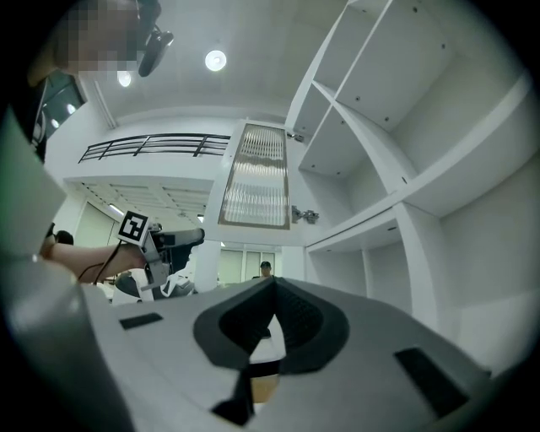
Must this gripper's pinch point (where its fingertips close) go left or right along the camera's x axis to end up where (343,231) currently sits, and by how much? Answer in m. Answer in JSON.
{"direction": "right", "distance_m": 0.142}

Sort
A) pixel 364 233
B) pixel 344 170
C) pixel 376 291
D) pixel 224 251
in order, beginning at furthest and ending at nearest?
pixel 224 251
pixel 344 170
pixel 376 291
pixel 364 233

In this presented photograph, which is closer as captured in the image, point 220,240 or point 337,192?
point 220,240

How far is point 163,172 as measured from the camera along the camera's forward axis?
163.5 cm

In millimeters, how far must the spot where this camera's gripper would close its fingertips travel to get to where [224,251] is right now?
6216

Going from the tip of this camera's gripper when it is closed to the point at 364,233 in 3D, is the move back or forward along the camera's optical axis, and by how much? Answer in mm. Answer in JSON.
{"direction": "forward", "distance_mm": 81}

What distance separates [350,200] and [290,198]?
27.9 cm

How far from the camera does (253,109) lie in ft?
9.606

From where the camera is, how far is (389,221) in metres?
0.140

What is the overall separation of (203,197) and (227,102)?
9.520 feet

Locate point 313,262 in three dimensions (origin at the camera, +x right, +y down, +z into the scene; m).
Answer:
(0.113, 0.136, 0.340)

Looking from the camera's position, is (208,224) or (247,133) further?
(247,133)

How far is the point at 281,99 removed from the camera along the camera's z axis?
350.6 centimetres

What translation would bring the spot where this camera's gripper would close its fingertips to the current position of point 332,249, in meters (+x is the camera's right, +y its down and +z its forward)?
(0.164, 0.039, 0.211)

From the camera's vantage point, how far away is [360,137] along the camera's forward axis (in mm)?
187

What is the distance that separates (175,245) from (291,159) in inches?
20.13

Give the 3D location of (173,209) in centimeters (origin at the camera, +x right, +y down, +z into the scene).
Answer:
(-273.6, -14.6, 296.1)

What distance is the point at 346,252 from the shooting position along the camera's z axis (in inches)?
14.69

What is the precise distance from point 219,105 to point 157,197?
9.781 feet

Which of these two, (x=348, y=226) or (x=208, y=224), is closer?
(x=348, y=226)

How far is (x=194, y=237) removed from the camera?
9.68 inches

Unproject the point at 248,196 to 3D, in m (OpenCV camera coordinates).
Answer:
(-0.080, -0.061, 0.402)

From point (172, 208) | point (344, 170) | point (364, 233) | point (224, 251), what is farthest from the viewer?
point (224, 251)

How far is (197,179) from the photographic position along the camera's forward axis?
1714 mm

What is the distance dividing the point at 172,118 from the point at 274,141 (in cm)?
435.9

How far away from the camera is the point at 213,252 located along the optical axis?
1.372 meters

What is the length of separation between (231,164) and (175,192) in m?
2.774
